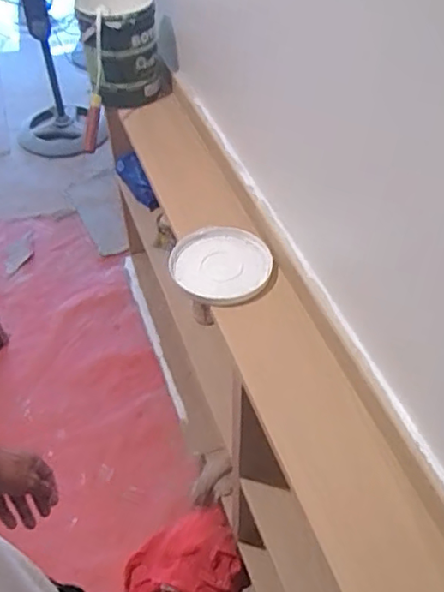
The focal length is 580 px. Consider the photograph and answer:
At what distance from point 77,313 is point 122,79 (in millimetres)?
926

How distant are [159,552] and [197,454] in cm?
25.3

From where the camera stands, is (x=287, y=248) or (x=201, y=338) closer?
(x=287, y=248)

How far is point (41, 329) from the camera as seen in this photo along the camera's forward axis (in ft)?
6.386

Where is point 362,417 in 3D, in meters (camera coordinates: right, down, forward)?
(0.196, 0.170, 0.802)

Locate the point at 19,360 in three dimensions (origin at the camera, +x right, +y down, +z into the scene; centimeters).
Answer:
(-63.5, 20.2, 184.6)

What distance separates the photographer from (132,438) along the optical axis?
166.2 centimetres

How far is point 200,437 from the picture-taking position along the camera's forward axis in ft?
4.998

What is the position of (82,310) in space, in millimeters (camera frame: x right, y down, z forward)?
(-477, 51, 2013)

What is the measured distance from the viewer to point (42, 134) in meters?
2.596

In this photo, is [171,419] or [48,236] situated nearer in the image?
[171,419]

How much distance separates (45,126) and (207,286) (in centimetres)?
195.4

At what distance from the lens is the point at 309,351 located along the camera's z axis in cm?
87.9

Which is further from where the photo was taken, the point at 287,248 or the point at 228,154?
the point at 228,154

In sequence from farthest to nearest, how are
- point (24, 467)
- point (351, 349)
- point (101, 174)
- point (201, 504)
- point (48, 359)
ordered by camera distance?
1. point (101, 174)
2. point (48, 359)
3. point (201, 504)
4. point (351, 349)
5. point (24, 467)

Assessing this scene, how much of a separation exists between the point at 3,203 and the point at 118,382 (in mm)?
1037

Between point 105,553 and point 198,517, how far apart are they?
24.7cm

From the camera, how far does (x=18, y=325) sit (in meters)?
1.944

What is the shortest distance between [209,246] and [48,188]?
161.5 cm

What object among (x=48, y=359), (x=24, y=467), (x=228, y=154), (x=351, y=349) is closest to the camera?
(x=24, y=467)

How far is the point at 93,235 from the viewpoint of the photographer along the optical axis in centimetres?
223.1

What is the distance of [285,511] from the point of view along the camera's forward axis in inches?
41.06

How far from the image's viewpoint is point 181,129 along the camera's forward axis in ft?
4.250
